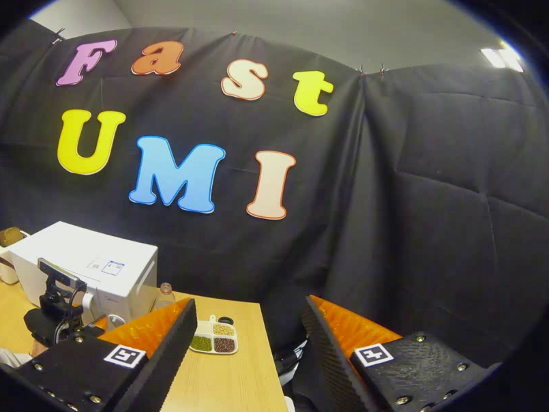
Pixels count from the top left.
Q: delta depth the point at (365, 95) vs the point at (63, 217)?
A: 215 mm
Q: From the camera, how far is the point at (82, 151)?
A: 610 mm
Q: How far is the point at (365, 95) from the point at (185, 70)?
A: 801 mm
